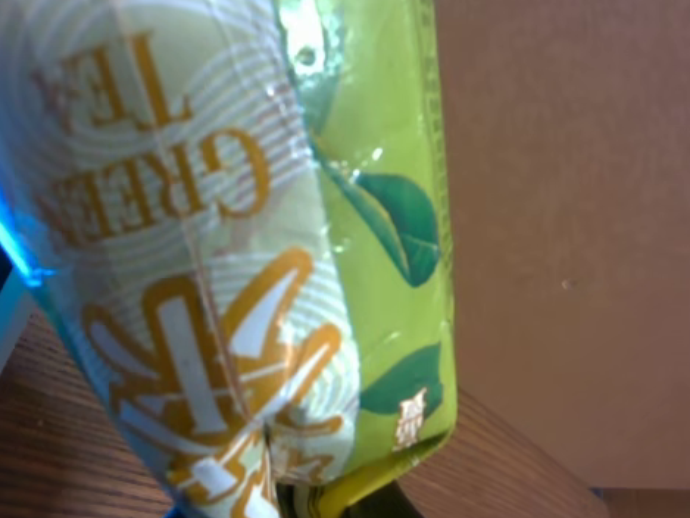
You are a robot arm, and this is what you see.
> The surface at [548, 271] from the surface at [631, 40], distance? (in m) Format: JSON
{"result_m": 0.13}
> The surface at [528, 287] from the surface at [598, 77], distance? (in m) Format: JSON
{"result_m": 0.14}
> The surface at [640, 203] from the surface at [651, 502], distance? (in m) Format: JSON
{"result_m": 0.51}
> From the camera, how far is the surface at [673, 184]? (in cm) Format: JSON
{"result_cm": 22}
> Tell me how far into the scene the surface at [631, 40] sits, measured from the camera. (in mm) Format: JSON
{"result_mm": 167}
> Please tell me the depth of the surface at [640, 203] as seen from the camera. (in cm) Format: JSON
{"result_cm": 23}
